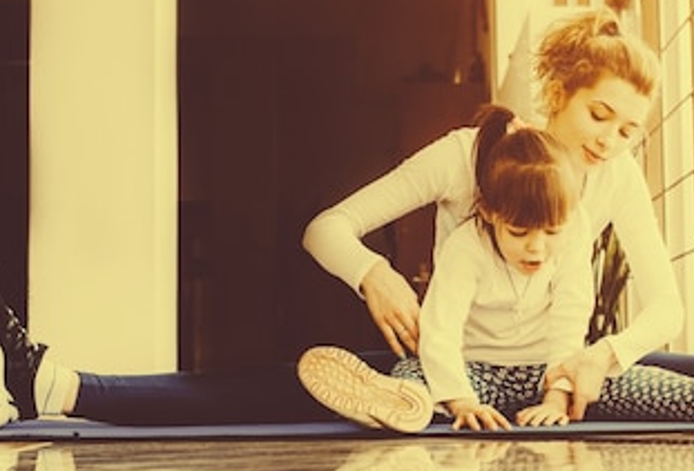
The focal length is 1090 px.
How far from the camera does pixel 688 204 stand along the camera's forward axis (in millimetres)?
3023

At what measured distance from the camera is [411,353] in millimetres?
1655

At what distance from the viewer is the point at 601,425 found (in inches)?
58.7

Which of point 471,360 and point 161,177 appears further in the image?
point 161,177

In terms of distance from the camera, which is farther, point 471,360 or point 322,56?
point 322,56

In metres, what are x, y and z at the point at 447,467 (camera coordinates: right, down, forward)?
(0.09, 0.21, 0.99)

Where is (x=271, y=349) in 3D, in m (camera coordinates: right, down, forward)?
(-0.38, 0.57, 5.46)

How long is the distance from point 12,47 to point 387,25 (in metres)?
1.88

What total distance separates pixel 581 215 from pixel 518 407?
0.31m

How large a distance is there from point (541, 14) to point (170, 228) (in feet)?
3.95

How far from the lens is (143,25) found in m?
3.15

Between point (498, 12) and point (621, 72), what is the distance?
2.65m

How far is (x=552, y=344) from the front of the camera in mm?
1619

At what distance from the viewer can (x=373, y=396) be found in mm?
1502

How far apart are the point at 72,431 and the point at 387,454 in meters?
0.62

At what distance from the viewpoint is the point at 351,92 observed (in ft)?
18.8

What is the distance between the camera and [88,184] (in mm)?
3106

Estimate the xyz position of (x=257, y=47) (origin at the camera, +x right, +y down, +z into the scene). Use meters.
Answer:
(-0.47, -1.00, 5.96)

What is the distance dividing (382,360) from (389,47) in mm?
4310

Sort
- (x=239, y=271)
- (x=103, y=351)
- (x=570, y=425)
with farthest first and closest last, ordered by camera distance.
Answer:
(x=239, y=271), (x=103, y=351), (x=570, y=425)

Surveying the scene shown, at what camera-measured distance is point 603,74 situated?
64.1 inches

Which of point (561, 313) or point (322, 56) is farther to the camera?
point (322, 56)

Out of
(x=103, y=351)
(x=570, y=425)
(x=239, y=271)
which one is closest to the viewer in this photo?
(x=570, y=425)
